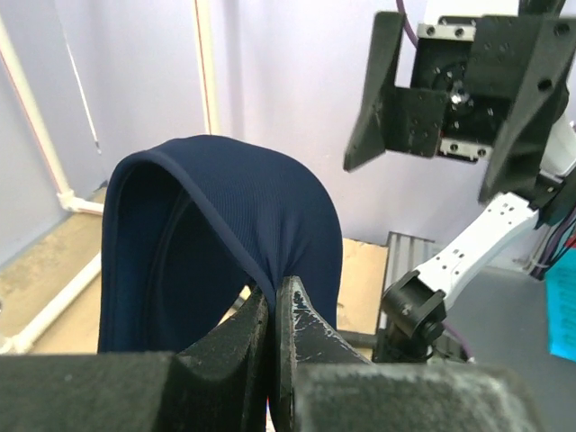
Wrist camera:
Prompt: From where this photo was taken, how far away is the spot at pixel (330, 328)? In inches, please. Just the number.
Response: 3.8

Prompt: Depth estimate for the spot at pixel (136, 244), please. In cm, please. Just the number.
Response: 16.9

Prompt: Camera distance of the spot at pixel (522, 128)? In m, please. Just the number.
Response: 0.214

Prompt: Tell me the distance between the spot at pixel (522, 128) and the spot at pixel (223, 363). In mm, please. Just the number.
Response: 217

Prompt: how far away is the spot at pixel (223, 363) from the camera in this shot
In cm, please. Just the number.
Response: 7.4

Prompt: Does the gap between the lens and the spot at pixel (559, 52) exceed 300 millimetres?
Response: nope

